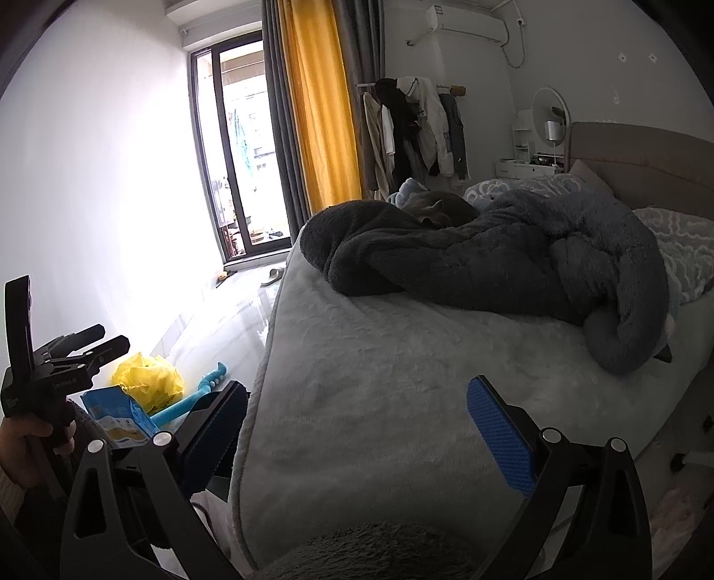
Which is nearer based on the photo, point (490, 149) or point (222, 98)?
point (222, 98)

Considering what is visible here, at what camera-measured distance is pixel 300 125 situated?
5.649 ft

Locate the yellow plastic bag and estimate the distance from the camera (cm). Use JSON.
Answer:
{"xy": [150, 379], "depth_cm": 82.7}

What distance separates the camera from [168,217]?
1436mm

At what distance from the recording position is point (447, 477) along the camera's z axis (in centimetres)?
18.8

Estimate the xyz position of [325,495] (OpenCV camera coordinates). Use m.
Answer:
(-0.027, 0.165, 0.189)

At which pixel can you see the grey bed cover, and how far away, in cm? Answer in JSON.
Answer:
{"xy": [402, 379], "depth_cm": 30.5}

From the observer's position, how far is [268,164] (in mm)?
2149

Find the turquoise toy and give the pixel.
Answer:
[197,397]

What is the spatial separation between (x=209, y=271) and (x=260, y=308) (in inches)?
33.00

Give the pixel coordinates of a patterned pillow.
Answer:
(687, 250)

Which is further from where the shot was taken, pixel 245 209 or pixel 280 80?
pixel 245 209

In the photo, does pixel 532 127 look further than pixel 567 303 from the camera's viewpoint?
Yes

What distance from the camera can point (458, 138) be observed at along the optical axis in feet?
5.731

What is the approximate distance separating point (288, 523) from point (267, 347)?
0.295 m

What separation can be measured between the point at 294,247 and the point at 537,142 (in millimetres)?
2357

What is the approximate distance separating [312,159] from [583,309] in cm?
200.9

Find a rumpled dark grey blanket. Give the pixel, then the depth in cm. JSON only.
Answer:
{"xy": [491, 259], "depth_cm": 43.1}

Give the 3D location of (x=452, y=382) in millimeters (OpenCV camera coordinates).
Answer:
(109, 93, 290)

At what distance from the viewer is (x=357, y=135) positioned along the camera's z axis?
1.781 m

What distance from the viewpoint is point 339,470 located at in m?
0.212

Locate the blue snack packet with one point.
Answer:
[116, 417]

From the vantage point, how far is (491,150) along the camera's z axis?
2.066m
